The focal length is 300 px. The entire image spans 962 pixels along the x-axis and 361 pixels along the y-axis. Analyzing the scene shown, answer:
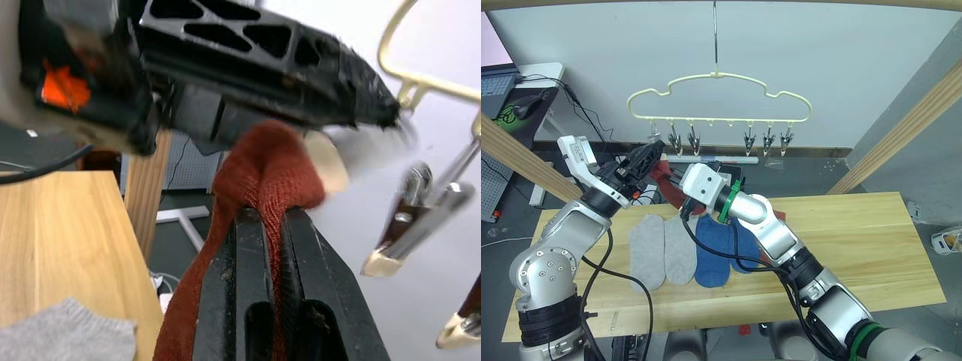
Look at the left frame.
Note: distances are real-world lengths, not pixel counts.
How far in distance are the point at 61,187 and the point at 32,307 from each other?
0.20 meters

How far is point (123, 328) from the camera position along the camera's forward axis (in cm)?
25.7

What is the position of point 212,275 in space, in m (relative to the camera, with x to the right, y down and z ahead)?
(-0.007, 0.022, 0.066)

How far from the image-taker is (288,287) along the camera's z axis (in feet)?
0.22

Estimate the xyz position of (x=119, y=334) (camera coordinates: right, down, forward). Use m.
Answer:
(-0.106, 0.136, 0.251)

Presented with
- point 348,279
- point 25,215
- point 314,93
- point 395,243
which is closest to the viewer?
point 348,279

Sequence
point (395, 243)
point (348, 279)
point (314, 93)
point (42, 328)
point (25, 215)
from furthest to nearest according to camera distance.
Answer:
point (25, 215)
point (42, 328)
point (395, 243)
point (314, 93)
point (348, 279)

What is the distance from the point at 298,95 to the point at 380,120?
29 millimetres

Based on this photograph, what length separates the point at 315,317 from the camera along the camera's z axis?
0.198 ft

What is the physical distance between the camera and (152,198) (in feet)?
1.49

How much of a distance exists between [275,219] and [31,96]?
0.07 metres

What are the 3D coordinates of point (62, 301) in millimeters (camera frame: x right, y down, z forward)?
(-160, 111, 259)

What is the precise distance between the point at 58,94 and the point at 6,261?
286 millimetres

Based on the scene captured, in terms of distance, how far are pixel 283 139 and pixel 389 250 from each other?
69 mm

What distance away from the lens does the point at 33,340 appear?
8.90 inches

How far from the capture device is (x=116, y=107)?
0.08 meters

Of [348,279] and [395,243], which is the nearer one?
[348,279]

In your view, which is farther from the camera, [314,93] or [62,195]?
[62,195]

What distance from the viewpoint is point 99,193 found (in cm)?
42.2

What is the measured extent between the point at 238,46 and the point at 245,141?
33 mm

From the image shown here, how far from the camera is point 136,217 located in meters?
0.46

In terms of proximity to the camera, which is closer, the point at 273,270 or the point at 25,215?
the point at 273,270

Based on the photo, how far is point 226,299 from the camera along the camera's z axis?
61 millimetres
